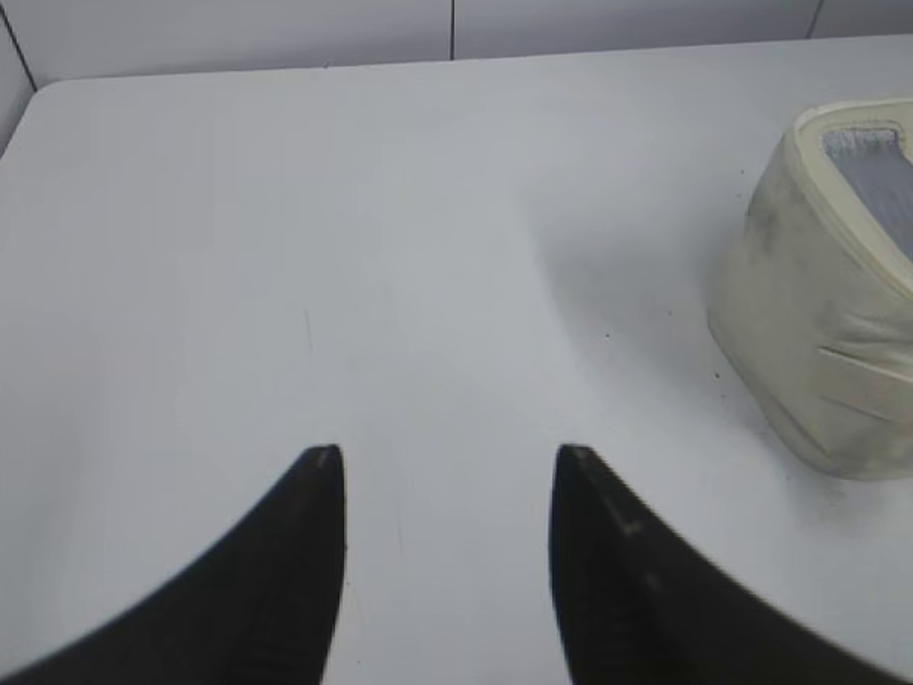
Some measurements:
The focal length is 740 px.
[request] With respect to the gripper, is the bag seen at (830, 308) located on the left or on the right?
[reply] Right
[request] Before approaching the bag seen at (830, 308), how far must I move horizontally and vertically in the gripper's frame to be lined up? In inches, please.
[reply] Right 6.9 inches, down 2.0 inches
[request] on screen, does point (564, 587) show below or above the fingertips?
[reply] Below
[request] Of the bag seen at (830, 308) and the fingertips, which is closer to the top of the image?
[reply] The bag seen at (830, 308)
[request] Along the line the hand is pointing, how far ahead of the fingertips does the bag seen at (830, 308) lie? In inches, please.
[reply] Approximately 8.5 inches
